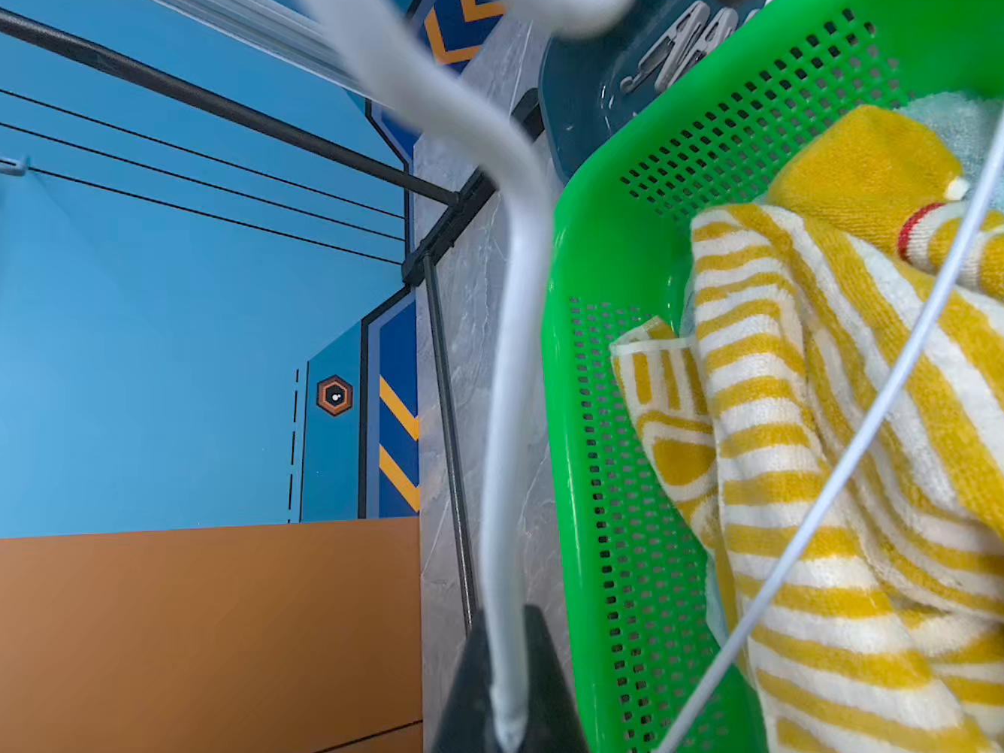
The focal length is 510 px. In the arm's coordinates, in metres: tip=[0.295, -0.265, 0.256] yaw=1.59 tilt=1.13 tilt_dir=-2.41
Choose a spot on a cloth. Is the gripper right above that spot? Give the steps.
Cloth: at (1000, 639)
Spot straight below the gripper: (792, 582)
Gap right in the image ≈ 0.038 m
Gap up in the image ≈ -0.014 m
Image right, in the arm's axes = (cos(yaw), sin(yaw)) = (cos(1.59), sin(1.59)) = (-0.019, 1.000)
Image up, in the arm's axes = (-sin(yaw), cos(yaw)) = (-1.000, -0.019)
Move = gap right × image right + gap up × image up = 0.038 × (-0.019, 1.000) + (-0.014) × (-1.000, -0.019) = (0.013, 0.038) m
Target = tip + move = (0.295, -0.265) + (0.013, 0.038) = (0.308, -0.227) m
Distance to move = √(0.013² + 0.038²) = 0.040 m
Lined up (within 0.02 m)? 0.040 ≥ 0.02, so no
